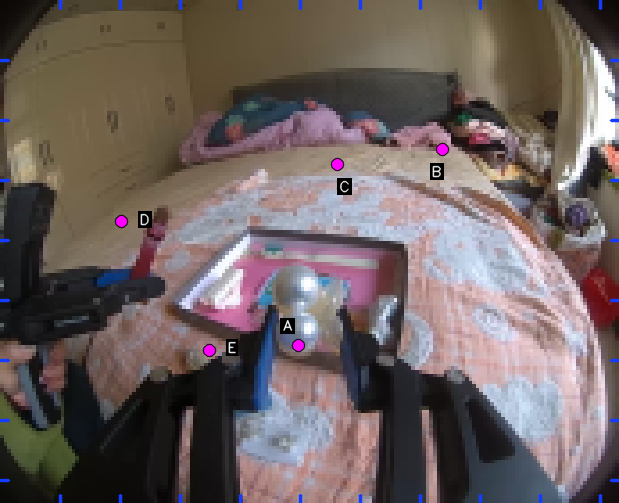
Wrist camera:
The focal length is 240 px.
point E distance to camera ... 27.7 centimeters
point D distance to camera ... 79.8 centimeters
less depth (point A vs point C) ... point A
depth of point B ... 115.2 centimeters
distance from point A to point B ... 147.8 centimeters
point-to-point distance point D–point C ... 98.7 centimeters
